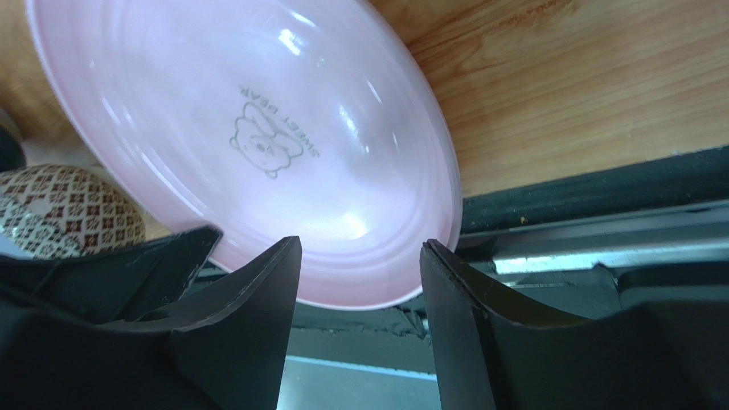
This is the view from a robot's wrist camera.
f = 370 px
Could you figure out which of the spot at (587, 228) and the spot at (546, 110) is farther away?
Options: the spot at (587, 228) | the spot at (546, 110)
Answer: the spot at (587, 228)
how far the spot at (295, 102) from the spot at (627, 244)
Options: 43 cm | 15 cm | 9 cm | 25 cm
Answer: 15 cm
Under 5.9 cm from the camera, the spot at (467, 277)?
Options: Yes | No
Answer: No
What distance is the spot at (404, 169) from the camera at?
Options: 9 cm | 15 cm
Answer: 15 cm
Is the gap between the camera and the spot at (295, 102) smaller than 12 cm?
Options: Yes | No
Answer: No
Range to the spot at (404, 189)?
Options: 16 cm | 9 cm
Answer: 16 cm
How far would I have to move to get from the spot at (546, 110) to the spot at (467, 277) in a straight line?
Options: 3 cm | 6 cm | 10 cm | 4 cm
Answer: 6 cm
Where along the depth axis is the spot at (627, 244), counting from the camera?
Options: 9 cm | 23 cm | 14 cm
Answer: 14 cm
